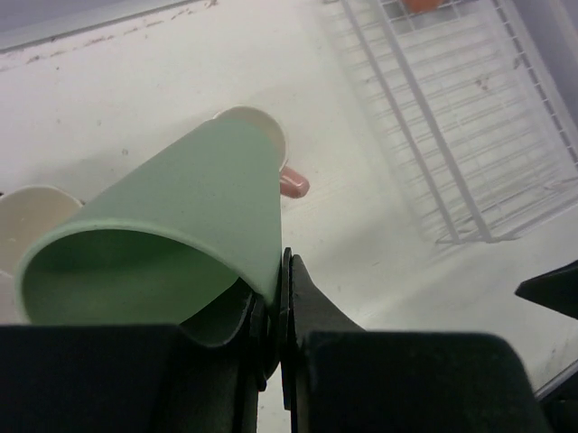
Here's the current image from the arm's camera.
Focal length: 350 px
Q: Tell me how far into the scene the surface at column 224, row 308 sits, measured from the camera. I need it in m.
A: 0.089
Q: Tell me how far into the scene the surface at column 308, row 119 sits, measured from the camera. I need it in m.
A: 0.482
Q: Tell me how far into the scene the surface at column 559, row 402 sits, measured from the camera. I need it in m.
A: 0.491
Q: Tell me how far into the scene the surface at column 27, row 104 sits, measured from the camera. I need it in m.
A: 0.406
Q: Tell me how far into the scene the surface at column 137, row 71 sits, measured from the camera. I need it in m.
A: 0.439
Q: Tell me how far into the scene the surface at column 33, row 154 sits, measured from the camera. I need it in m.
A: 0.401
